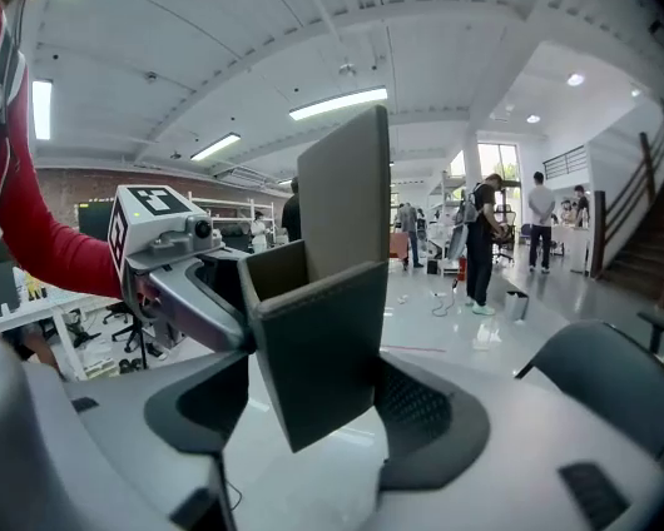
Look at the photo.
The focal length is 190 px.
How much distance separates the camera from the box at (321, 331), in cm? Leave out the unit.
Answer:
8.1
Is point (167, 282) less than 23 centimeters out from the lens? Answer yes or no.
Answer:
yes
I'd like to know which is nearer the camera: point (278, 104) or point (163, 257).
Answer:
point (163, 257)
